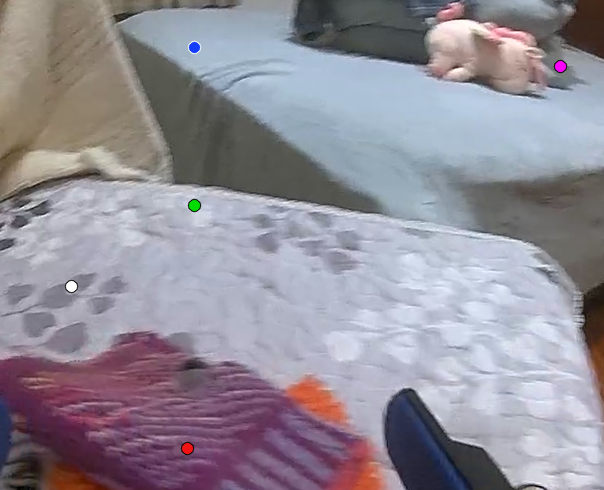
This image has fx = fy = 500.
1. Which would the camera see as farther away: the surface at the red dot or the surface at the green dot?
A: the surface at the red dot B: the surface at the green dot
B: the surface at the green dot
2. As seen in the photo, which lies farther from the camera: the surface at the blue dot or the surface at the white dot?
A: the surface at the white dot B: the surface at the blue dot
B: the surface at the blue dot
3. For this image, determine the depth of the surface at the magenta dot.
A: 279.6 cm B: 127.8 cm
B: 127.8 cm
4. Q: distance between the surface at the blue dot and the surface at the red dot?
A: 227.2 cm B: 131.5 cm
B: 131.5 cm
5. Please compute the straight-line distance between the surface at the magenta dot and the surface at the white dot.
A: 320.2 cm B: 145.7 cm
B: 145.7 cm
